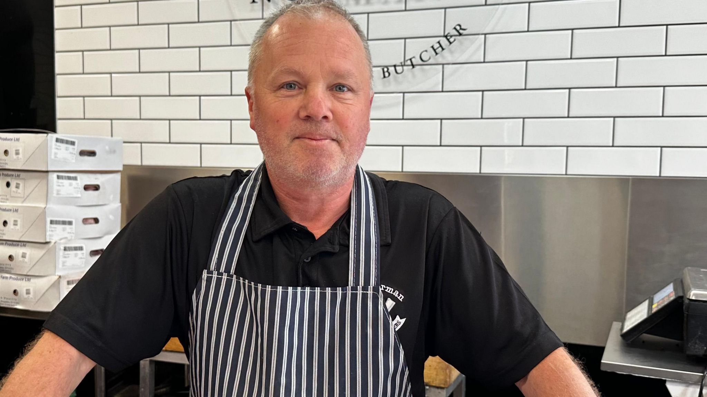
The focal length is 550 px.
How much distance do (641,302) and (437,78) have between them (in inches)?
41.3

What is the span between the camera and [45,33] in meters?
2.52

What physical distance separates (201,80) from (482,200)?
4.18 feet

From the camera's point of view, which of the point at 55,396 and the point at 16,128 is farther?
the point at 16,128

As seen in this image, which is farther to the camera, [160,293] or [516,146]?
[516,146]

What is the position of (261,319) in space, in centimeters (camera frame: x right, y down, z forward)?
(-19, 25, 114)

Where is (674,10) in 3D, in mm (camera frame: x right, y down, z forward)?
(1052, -619, 1808)

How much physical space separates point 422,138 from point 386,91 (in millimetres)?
231

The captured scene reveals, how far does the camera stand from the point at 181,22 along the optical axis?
2.36 m

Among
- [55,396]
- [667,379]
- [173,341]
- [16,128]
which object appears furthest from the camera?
[16,128]

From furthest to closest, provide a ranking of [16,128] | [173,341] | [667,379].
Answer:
[16,128] > [173,341] > [667,379]

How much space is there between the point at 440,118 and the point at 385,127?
217 millimetres

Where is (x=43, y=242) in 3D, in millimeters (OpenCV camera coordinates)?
(-1135, 162, 2018)

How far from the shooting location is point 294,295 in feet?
3.74

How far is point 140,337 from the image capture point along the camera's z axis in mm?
1210

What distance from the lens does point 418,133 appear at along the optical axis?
6.88 feet

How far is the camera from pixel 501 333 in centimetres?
114

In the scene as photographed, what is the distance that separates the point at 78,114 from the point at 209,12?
0.80 metres

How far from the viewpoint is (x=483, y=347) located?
116cm

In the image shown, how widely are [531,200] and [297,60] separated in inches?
43.7

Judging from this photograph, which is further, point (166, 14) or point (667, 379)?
point (166, 14)

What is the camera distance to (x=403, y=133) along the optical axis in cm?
212

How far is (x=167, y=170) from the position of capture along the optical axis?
2367mm
